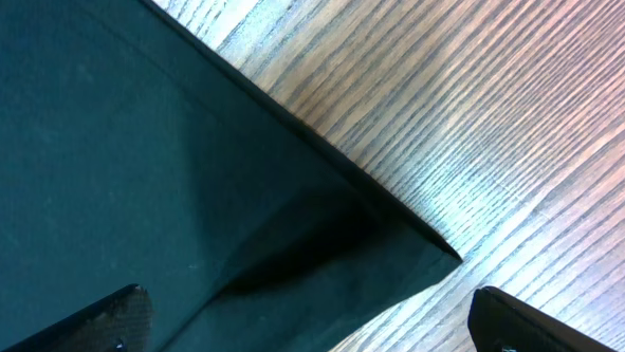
1. Compute the depth of the point at <553, 290> in camera coordinates. Reply in plain English.
The distance between the camera and the point at <553, 290> comes out to 19.5 cm.
2. What distance separates the point at <411, 48> from the point at <105, 211>? Reply in plain English.
The point at <411, 48> and the point at <105, 211> are 16.5 cm apart.
3. Which is closer: the point at <293, 185>, the point at <437, 340>? Reply in plain English.
Of the point at <293, 185> and the point at <437, 340>, the lower depth value goes to the point at <293, 185>.
4. What depth does the camera see the point at <105, 211> at? Reply in plain English.
As far as I can tell, the point at <105, 211> is 17.0 cm from the camera.
5. What's the z-distance of the point at <46, 80> from the camera? Reply in plain English.
The point at <46, 80> sits 14.8 cm from the camera.
